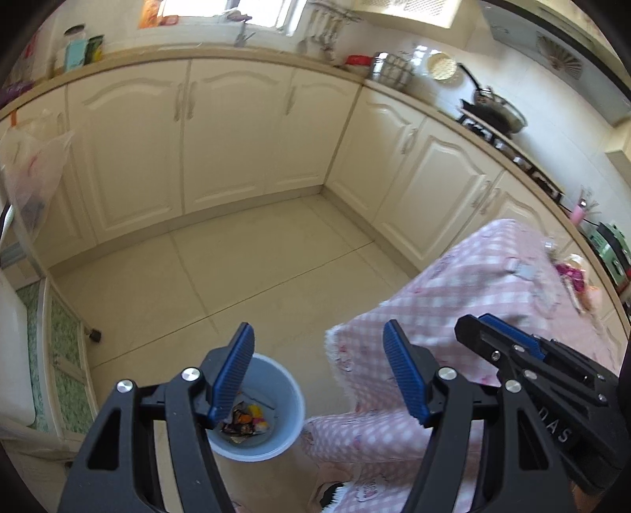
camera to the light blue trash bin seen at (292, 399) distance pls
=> ~487 mm
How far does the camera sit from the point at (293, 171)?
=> ~1228 mm
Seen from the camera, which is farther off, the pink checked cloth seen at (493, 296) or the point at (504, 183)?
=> the point at (504, 183)
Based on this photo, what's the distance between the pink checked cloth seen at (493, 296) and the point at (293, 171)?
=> ~1192 mm
